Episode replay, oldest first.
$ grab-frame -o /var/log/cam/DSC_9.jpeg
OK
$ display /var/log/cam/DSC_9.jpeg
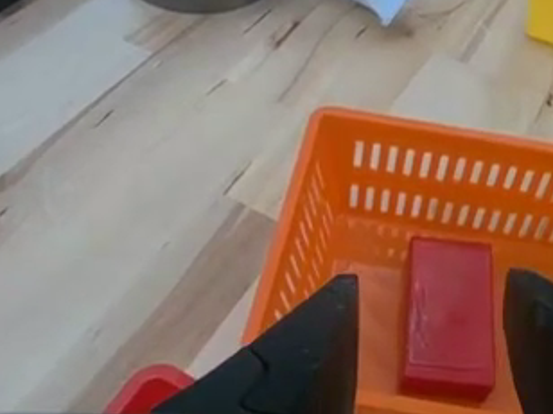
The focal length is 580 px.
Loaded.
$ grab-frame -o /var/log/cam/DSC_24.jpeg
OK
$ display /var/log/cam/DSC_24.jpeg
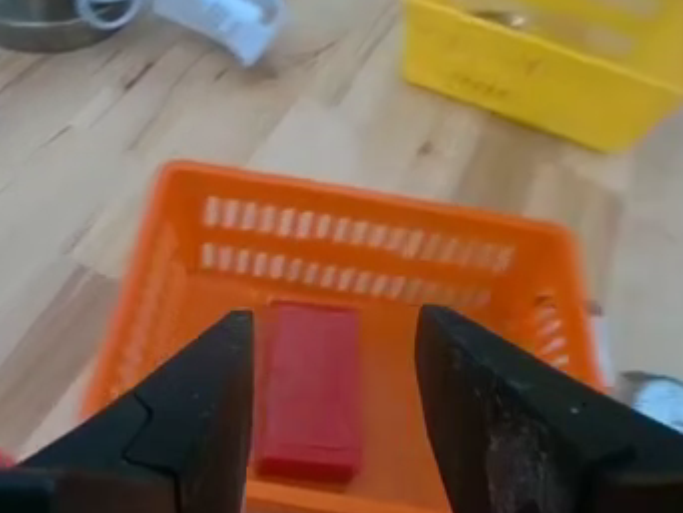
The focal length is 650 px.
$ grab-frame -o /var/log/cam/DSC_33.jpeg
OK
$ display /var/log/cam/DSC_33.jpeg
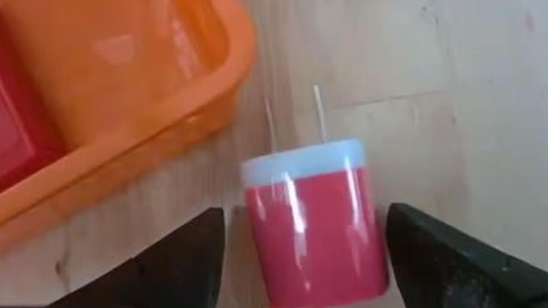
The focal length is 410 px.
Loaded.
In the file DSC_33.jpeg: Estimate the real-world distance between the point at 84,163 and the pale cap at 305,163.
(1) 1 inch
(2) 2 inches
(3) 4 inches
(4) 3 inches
2
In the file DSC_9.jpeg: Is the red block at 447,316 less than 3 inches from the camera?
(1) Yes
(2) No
2
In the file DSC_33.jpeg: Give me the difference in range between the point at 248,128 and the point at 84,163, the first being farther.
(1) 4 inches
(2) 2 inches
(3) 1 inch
2
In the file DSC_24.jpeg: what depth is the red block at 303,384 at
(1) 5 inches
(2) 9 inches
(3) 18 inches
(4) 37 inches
2
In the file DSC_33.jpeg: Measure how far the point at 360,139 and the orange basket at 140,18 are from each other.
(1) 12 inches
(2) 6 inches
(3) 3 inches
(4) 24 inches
3
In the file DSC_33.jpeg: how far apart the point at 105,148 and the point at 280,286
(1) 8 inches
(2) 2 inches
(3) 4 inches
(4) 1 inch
2
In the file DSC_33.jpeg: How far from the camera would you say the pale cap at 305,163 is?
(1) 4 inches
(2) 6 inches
1
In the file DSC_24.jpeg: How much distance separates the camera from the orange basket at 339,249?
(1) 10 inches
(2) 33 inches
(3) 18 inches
1
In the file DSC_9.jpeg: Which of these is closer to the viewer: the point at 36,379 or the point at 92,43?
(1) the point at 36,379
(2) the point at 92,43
1
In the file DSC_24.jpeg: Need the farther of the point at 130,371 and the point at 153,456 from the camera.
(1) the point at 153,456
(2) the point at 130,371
2
